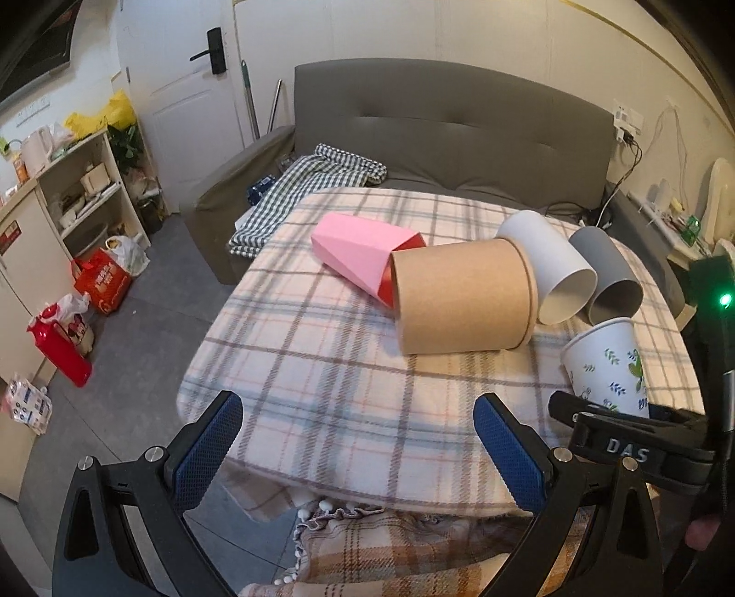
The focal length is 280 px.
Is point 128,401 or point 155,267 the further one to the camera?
point 155,267

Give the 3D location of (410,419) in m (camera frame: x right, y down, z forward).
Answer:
(0.035, 0.068, 0.173)

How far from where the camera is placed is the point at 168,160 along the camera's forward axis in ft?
3.96

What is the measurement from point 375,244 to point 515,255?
0.327 feet

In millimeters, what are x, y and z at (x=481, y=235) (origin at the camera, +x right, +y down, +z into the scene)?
(150, -96, 309)

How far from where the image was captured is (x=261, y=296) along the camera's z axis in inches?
9.92

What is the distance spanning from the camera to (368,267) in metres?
0.21

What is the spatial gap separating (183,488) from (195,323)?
1.00 metres

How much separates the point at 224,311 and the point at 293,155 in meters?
0.90

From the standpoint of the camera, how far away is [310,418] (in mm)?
176

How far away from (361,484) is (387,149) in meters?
0.94

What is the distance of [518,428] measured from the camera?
7.7 cm

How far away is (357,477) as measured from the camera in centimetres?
14.9

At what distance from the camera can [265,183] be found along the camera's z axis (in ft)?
2.54

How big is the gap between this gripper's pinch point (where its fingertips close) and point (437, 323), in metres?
0.06

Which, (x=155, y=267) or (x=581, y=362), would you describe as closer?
(x=581, y=362)

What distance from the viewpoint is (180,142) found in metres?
1.10

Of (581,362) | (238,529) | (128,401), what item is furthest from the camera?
(128,401)

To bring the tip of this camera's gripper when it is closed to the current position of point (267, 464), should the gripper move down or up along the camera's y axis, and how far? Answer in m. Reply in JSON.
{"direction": "down", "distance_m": 0.059}

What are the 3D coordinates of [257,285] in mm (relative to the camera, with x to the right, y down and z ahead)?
(-96, -28, 262)

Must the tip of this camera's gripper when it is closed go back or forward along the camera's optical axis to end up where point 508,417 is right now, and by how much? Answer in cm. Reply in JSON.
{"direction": "back", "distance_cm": 4.7}

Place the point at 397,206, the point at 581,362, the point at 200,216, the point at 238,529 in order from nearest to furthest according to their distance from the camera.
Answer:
the point at 581,362 < the point at 397,206 < the point at 238,529 < the point at 200,216

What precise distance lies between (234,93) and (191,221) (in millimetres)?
768

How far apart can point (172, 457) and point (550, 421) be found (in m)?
0.22

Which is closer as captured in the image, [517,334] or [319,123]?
[517,334]

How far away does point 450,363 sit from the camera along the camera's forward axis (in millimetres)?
200

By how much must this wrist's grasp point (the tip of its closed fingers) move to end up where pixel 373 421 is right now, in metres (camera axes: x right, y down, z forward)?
(0.011, 0.034, 0.043)
